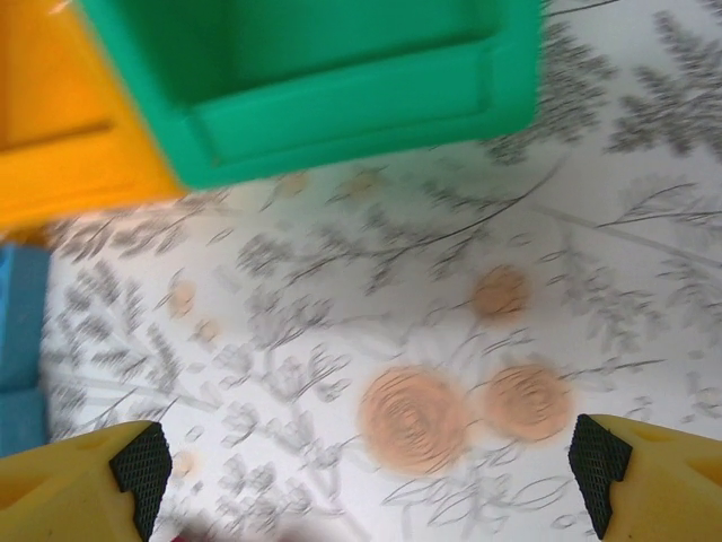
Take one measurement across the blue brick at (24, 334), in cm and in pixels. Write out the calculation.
True size: about 6.2 cm
Opposite edges: (24, 246), (24, 388)
Size in pixels = 388 - 246 = 142 px
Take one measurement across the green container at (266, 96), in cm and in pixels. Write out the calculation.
True size: about 12.0 cm
Opposite edges: (132, 94), (535, 94)
Size in pixels = 535 - 132 = 403 px
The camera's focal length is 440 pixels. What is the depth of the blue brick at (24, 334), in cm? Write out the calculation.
Depth = focal length * true size / size in pixels = 440 * 6.2 / 142 = 19.2 cm
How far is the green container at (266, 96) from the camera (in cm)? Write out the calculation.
Depth = focal length * true size / size in pixels = 440 * 12.0 / 403 = 13.1 cm
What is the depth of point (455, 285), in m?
0.163
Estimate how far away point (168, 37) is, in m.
0.141
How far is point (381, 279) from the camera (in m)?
0.169
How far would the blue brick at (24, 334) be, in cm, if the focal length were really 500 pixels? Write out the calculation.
Depth = focal length * true size / size in pixels = 500 * 6.2 / 142 = 21.8 cm
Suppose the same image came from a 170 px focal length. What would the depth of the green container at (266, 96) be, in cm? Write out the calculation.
Depth = focal length * true size / size in pixels = 170 * 12.0 / 403 = 5.1 cm
